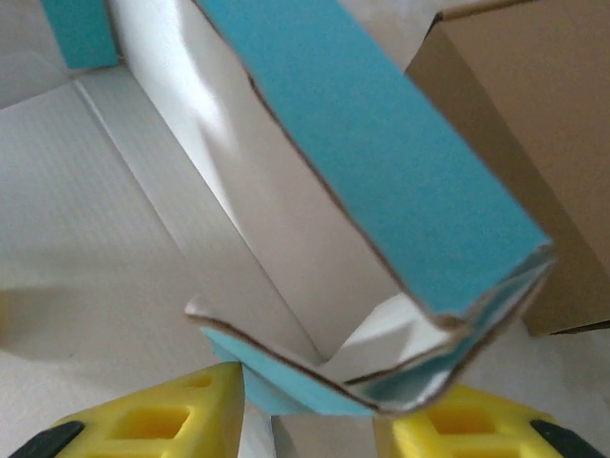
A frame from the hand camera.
From point (x=527, y=44), how far is point (x=157, y=339), in cm? Digits only.
21.2
How far from point (x=24, y=300) is point (x=603, y=165), in cm? Digits only.
24.7
Need depth of point (x=225, y=309) from the camera. I need it in cm. Digits only.
17.0
Distance, point (x=538, y=74) to point (x=543, y=379), in cm? Digits only.
13.7
From the camera, how far is point (x=603, y=165), in cm? Digits only.
15.6
Along the viewing direction, how far away is point (x=543, y=379), in cm? Digits only.
17.2
